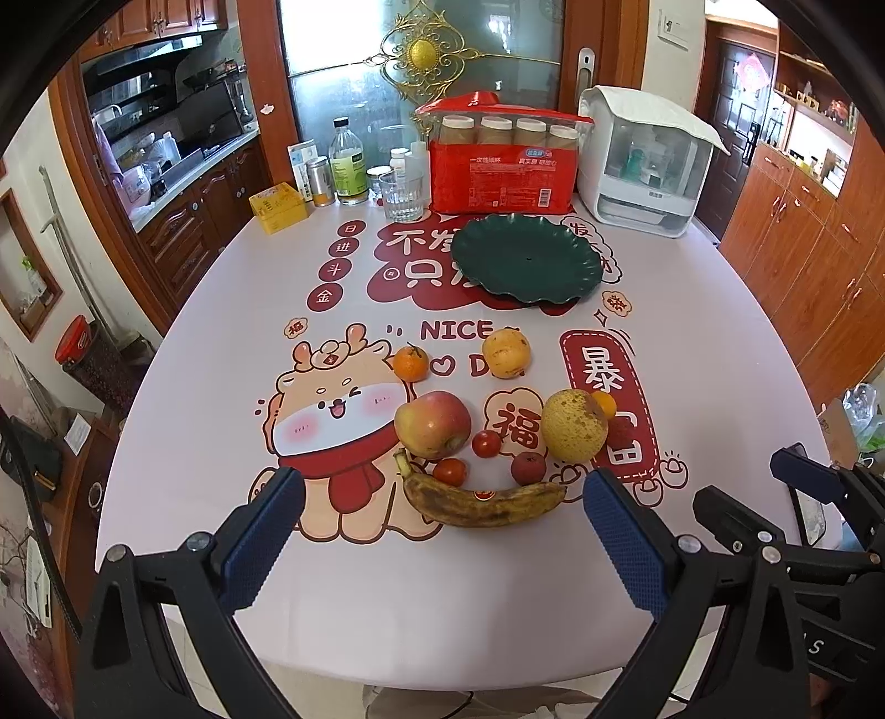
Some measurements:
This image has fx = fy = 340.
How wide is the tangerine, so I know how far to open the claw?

40 mm

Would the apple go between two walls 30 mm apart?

No

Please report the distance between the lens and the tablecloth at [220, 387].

384 mm

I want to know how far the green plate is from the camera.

497 mm

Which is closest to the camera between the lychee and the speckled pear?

The speckled pear

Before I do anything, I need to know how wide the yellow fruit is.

52 mm

